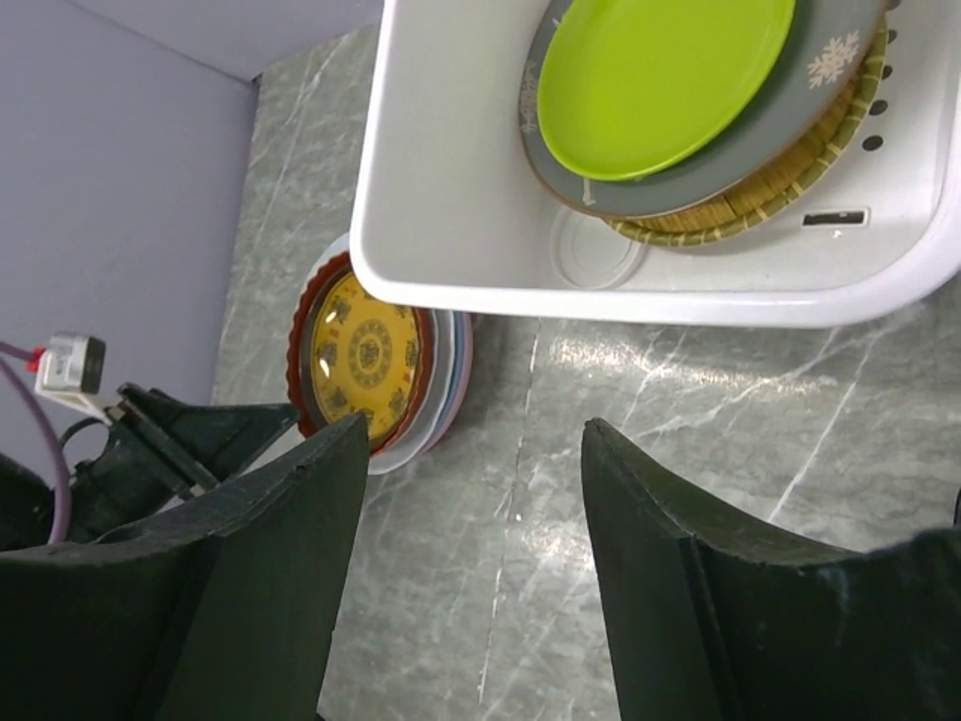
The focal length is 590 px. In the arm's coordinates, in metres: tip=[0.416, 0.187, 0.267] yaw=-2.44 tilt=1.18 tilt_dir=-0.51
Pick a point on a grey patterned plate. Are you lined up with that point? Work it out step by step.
Grey patterned plate: pixel (832, 30)
Spot straight below the gripper: (768, 446)
Offset right in the image ≈ 0.065 m
Offset up in the image ≈ 0.184 m
Image right, in the arm's axes = (cos(yaw), sin(yaw)) = (cos(-2.44), sin(-2.44)) = (-0.764, -0.645)
Image up, in the arm's axes = (-sin(yaw), cos(yaw)) = (0.645, -0.764)
Move = offset right × image right + offset up × image up = 0.065 × (-0.764, -0.645) + 0.184 × (0.645, -0.764) = (0.069, -0.183) m
New position = tip + move = (0.416, 0.187) + (0.069, -0.183) = (0.485, 0.004) m
Distance to move = √(0.069² + (-0.183)²) = 0.196 m
Lined up (within 0.02 m)? 0.196 ≥ 0.02, so no
